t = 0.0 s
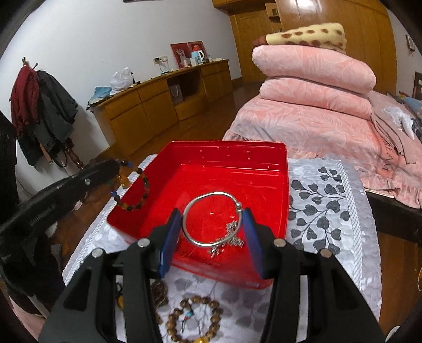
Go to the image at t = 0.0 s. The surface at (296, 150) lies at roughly twenty-four inches from the camera.
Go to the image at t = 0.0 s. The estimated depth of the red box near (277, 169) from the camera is twelve inches.
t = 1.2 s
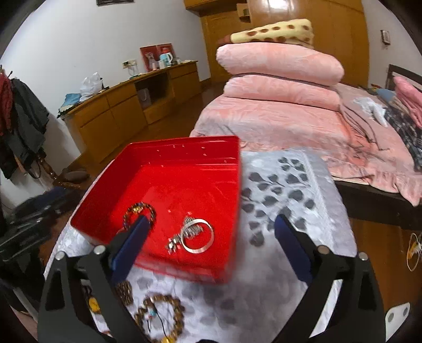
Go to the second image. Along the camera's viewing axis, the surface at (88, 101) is forty-one inches out.
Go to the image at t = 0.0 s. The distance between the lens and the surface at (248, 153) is twelve inches.
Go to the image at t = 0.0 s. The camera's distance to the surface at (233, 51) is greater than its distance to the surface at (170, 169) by one hundred four inches.
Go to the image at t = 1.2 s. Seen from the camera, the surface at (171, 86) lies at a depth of seventy-eight inches.
